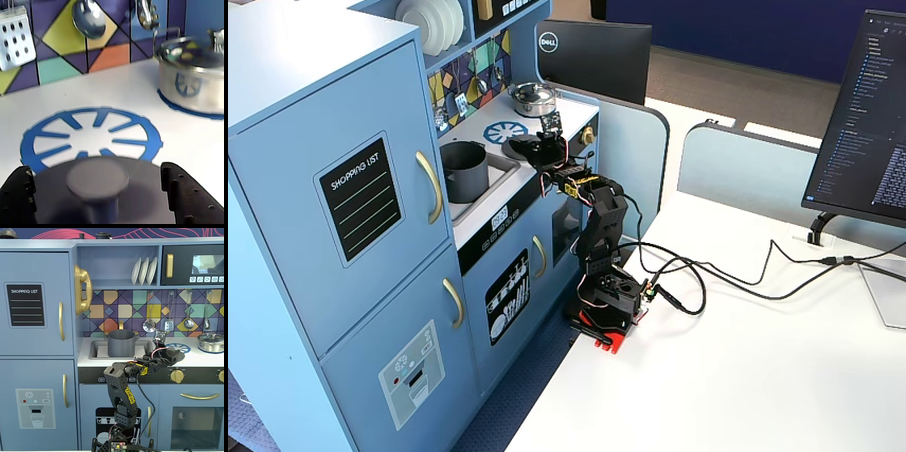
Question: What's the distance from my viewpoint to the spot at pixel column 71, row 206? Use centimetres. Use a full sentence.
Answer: The spot at pixel column 71, row 206 appears at a camera distance of 14.1 cm.

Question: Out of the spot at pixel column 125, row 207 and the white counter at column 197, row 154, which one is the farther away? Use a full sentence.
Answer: Of the spot at pixel column 125, row 207 and the white counter at column 197, row 154, the one farther from the camera is the white counter at column 197, row 154.

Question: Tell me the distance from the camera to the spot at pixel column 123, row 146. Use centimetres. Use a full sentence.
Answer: The camera depth at the spot at pixel column 123, row 146 is 19.3 cm.

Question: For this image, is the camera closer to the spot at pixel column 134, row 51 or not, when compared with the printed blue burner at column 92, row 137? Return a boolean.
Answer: false

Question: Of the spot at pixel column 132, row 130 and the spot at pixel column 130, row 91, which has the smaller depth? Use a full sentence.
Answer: Weighing the spot at pixel column 132, row 130 against the spot at pixel column 130, row 91 for camera distance, the nearer is the spot at pixel column 132, row 130.

